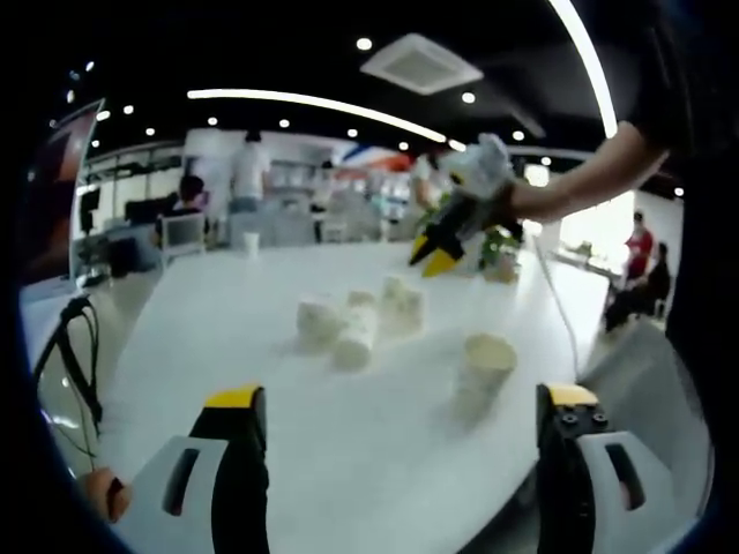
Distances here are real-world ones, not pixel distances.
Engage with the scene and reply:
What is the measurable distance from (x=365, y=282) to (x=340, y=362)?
0.402 meters

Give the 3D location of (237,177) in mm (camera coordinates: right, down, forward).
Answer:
(-1507, -1014, 1833)

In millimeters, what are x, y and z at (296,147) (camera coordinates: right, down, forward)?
(-2059, -2834, 4253)

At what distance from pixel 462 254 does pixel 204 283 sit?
681mm

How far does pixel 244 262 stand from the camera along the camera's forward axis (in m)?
0.788

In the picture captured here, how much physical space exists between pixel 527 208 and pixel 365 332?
28.3 cm

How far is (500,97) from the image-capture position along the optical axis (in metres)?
2.525

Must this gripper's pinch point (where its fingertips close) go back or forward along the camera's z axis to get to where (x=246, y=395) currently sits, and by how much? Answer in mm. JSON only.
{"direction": "back", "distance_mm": 39}

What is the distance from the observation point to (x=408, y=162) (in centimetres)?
549.1

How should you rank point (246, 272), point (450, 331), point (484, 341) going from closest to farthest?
1. point (484, 341)
2. point (450, 331)
3. point (246, 272)

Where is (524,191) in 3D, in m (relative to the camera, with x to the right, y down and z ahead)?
(0.177, -0.126, 0.285)

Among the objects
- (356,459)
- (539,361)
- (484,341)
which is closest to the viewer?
(356,459)

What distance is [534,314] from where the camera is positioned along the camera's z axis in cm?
61.6

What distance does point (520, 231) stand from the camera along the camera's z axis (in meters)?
0.286

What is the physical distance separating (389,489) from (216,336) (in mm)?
373

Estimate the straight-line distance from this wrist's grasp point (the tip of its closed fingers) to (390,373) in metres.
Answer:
0.232

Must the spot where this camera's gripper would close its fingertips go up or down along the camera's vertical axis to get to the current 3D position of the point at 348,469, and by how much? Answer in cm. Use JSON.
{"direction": "down", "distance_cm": 12.9}

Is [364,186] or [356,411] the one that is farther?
[364,186]

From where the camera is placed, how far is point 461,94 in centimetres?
273.3

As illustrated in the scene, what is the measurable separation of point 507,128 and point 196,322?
4908mm

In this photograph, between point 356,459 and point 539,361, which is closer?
point 356,459

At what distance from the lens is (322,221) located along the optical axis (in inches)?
113.62

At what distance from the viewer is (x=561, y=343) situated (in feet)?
1.506

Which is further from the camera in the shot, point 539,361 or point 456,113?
point 456,113

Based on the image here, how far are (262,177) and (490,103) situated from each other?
10.875 ft

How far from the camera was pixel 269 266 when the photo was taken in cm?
78.7

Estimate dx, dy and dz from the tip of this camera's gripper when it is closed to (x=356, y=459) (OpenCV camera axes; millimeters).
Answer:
(-36, 125, 72)
